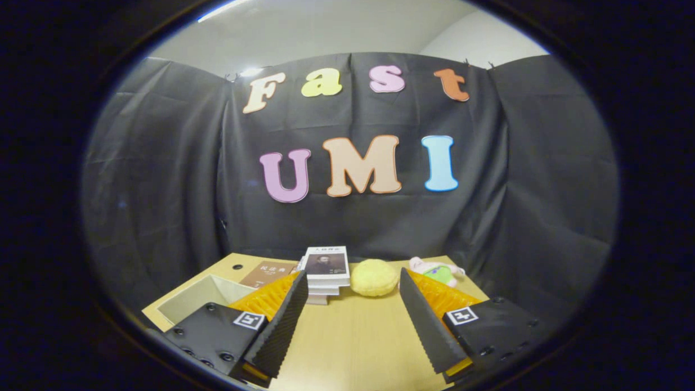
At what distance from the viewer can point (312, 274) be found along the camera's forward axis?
0.54 meters

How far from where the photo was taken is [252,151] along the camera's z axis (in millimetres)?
991

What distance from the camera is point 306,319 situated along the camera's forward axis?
0.42 meters

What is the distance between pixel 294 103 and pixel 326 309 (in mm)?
1141

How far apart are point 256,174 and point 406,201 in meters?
0.85

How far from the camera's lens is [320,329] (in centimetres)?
38.1

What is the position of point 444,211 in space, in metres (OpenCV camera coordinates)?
(0.487, 0.088, 0.838)

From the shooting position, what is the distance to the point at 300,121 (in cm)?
92.7

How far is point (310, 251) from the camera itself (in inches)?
28.65

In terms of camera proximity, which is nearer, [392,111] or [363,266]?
[363,266]

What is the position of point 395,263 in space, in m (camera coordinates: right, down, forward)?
(0.215, 0.349, 0.756)

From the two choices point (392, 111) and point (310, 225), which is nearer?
point (392, 111)

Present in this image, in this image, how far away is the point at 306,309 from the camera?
18.62 inches

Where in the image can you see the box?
[201, 299]

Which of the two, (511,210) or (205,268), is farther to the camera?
(205,268)

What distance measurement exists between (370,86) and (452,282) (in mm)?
1096

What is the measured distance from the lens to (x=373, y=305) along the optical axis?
487 millimetres

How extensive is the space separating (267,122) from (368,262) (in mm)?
1021
